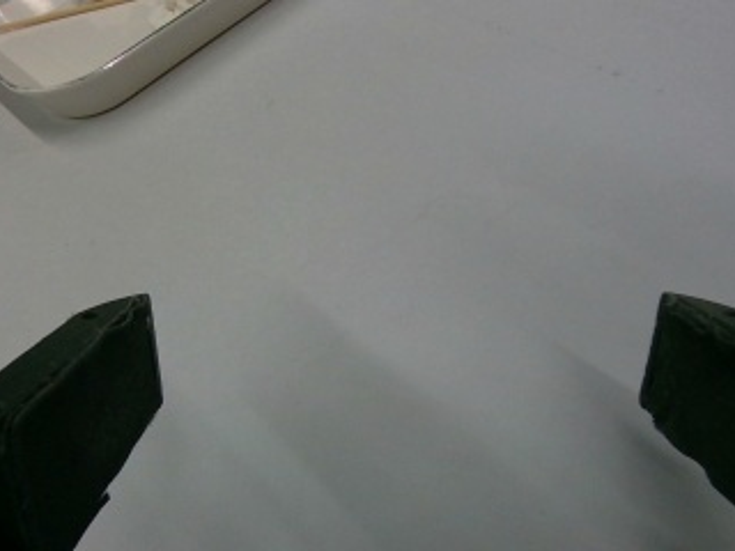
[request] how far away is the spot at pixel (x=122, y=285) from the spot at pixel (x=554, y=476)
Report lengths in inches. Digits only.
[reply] 4.8
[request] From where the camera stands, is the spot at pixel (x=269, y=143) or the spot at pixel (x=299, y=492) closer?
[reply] spot at pixel (x=299, y=492)
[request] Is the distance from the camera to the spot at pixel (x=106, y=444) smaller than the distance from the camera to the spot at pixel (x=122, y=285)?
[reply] Yes.
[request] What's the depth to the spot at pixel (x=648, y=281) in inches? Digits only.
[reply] 4.7
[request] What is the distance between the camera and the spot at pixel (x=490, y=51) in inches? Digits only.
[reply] 6.9
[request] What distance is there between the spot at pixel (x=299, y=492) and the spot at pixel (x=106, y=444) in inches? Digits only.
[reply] 1.8
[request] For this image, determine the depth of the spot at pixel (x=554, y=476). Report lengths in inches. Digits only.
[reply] 3.9
